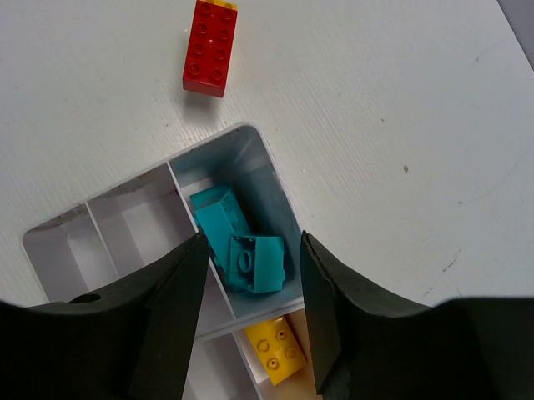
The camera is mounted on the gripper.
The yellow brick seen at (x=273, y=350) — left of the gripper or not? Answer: No.
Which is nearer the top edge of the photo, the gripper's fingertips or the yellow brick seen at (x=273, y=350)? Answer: The gripper's fingertips.
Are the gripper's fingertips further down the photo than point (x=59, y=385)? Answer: No.
